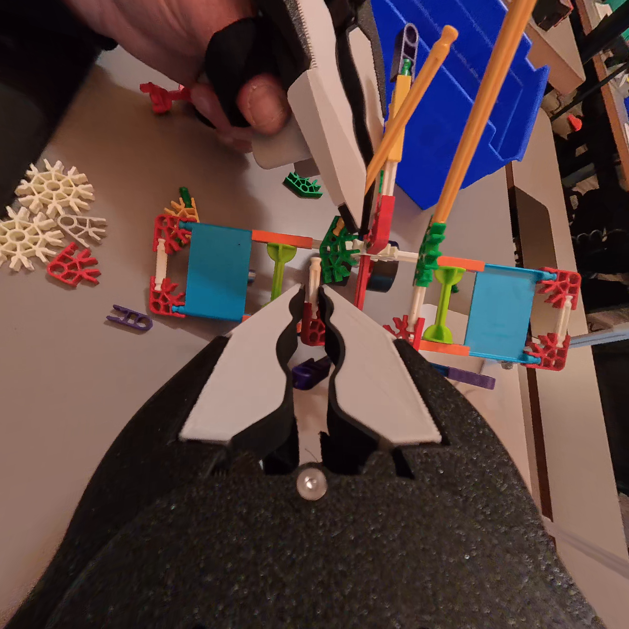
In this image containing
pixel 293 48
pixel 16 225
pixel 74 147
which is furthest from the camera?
pixel 74 147

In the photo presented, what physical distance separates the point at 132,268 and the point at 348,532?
19.5cm

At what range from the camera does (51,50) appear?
17.2 cm

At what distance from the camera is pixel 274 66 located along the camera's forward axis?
11.6 centimetres

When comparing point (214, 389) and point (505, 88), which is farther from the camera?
point (505, 88)

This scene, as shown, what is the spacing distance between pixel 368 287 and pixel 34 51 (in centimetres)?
26.7

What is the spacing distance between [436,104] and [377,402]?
268 millimetres

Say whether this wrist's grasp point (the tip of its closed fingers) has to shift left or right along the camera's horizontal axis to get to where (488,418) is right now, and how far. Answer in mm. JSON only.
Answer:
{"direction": "right", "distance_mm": 179}

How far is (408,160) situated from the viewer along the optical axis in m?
0.278

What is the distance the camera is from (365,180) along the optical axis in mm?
125

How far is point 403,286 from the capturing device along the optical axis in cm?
27.6

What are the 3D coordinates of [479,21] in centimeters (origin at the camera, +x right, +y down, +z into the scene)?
(19.2, -34.2, 30.8)

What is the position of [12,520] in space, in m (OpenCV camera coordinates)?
(-0.148, 0.101, 0.130)

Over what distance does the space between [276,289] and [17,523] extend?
0.569ft

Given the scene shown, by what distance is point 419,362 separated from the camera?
0.085m

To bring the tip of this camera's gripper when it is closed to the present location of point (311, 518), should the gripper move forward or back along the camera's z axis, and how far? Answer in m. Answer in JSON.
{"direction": "back", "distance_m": 0.106}

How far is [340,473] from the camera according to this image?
0.197 m

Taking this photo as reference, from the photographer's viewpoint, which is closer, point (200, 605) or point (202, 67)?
point (200, 605)

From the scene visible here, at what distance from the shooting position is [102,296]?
0.166 m

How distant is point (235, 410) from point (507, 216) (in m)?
0.489

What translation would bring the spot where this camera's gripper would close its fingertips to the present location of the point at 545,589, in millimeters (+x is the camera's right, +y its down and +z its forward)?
(35, 57, -112)

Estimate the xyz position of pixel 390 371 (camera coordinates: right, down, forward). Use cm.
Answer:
(2.4, 1.8, 8.2)

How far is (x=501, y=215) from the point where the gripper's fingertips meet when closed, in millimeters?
390

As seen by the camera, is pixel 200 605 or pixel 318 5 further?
pixel 318 5

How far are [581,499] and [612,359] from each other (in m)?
1.024

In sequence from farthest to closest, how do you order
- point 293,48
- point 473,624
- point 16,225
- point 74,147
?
point 74,147 > point 16,225 > point 293,48 > point 473,624

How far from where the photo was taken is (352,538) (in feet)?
0.145
